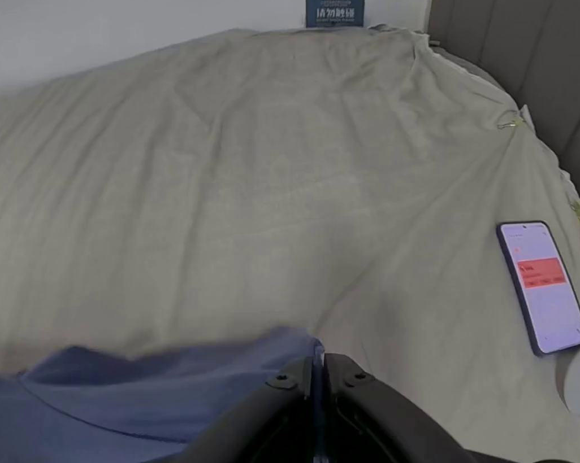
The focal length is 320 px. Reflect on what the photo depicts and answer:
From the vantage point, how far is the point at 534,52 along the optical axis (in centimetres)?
36.8

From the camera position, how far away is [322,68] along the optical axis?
1.953 feet

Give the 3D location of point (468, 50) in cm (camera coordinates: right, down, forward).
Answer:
(38.6, -40.2, 56.0)

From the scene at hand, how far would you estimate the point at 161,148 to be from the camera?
46.0 cm

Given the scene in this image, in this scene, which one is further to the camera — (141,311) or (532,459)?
(141,311)

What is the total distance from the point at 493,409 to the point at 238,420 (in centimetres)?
26.8

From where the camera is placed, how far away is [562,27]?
0.290 m

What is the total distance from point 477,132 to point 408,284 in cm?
29.8

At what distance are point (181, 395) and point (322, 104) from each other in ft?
1.494

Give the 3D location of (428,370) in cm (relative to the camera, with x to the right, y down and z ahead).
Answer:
(12.0, 12.5, 25.1)

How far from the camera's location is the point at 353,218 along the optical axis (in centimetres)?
35.4

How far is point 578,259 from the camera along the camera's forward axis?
278mm

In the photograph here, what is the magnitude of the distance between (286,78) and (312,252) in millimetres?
397

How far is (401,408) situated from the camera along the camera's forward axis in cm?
6.9

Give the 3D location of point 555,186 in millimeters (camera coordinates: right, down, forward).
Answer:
(354, -58, 329)

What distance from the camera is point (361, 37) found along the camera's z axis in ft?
2.402

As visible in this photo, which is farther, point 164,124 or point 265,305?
point 164,124

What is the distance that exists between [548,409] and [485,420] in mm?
71

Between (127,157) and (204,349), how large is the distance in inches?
13.07

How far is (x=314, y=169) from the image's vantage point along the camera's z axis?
1.333 feet

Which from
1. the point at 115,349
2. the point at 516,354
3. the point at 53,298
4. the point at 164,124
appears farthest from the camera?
the point at 164,124

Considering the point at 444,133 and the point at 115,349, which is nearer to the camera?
the point at 115,349

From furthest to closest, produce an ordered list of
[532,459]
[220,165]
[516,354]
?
[220,165]
[516,354]
[532,459]
